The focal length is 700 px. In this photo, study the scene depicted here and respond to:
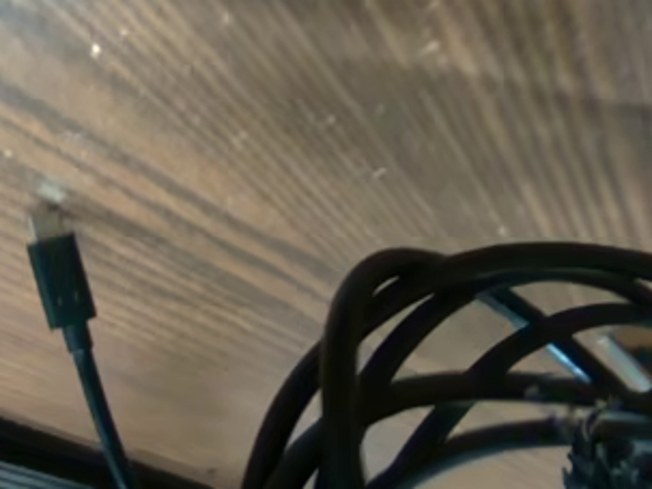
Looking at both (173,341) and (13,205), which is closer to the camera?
(13,205)

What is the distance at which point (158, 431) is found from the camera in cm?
34.1

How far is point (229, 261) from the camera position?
194mm

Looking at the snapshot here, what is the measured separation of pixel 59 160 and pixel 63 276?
39 millimetres

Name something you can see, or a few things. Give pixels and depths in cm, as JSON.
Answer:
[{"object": "plug", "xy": [57, 263], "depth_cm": 17.5}]

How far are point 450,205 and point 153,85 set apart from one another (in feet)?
0.26

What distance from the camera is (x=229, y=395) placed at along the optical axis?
0.29 meters

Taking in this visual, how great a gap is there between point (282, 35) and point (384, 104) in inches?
1.07

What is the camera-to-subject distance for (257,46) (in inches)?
4.91

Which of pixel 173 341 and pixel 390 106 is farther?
pixel 173 341

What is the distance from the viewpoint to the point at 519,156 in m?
0.16

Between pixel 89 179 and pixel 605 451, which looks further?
pixel 89 179

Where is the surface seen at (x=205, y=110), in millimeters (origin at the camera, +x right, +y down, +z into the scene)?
(-25, -27, 139)

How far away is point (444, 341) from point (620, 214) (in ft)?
0.28

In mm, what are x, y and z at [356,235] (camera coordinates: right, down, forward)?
(7, -2, 184)

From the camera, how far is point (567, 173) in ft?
0.54

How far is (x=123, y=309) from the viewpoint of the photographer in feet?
0.72

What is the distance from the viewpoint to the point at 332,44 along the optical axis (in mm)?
125
